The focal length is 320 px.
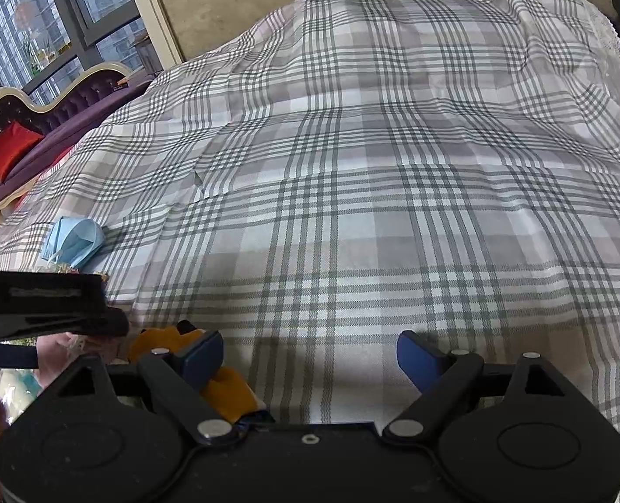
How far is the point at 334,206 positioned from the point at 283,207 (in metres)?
0.040

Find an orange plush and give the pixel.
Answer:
(230, 389)

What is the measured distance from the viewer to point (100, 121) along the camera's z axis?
1065 mm

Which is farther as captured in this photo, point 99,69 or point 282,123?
point 99,69

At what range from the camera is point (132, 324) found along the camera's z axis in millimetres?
213

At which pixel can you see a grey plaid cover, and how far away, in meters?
(392,230), 0.207 meters

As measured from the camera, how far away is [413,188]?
0.229 meters

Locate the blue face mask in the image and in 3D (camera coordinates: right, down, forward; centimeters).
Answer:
(72, 241), at (-23.8, -1.1, 26.7)

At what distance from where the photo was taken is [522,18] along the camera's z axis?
302mm

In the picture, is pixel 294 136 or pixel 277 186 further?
pixel 294 136

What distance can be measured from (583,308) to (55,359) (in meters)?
0.329

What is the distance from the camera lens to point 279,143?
0.328 meters

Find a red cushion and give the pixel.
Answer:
[9,149]

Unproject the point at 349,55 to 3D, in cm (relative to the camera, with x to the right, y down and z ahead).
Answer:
(5.2, -25.9, 37.5)

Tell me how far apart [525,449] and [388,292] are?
0.448 feet

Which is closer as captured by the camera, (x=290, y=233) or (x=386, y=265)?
(x=386, y=265)

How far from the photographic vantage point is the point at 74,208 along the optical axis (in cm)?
35.2

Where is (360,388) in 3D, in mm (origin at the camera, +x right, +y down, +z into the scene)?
(24, 66, 147)

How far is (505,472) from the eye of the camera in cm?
3.8

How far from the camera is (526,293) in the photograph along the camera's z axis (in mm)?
158

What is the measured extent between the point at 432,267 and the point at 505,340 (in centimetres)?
6.0
